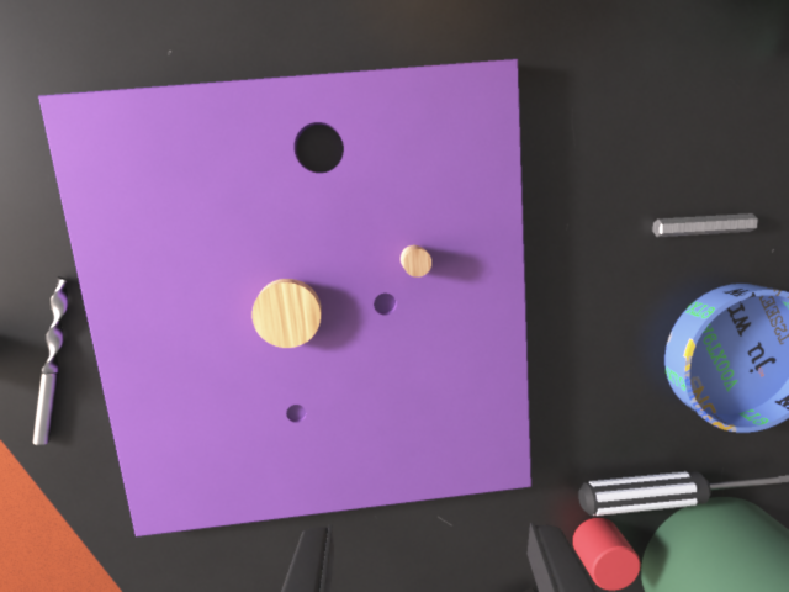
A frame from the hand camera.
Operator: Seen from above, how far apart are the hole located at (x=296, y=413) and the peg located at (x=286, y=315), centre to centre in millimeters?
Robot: 52mm
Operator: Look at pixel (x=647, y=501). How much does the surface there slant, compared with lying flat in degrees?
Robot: 6 deg
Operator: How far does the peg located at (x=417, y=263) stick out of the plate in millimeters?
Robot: 12mm
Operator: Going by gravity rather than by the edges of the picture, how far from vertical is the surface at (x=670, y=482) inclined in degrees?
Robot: 24 deg
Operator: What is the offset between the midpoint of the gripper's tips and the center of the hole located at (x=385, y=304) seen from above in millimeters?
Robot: 21mm
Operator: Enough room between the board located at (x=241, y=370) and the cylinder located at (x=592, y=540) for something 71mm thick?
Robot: No
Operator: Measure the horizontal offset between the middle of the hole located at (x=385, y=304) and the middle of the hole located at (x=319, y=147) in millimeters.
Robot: 76mm
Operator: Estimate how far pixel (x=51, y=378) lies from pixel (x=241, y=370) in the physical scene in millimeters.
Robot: 90mm
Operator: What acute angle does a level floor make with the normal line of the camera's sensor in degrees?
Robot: 76 deg
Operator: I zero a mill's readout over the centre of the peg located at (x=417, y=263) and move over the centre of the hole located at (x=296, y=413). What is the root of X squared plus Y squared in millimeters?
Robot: 94mm
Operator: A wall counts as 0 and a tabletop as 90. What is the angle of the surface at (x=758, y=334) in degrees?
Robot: 90 deg
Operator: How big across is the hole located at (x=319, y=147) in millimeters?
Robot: 22mm
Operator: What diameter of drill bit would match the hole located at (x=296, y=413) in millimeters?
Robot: 9mm
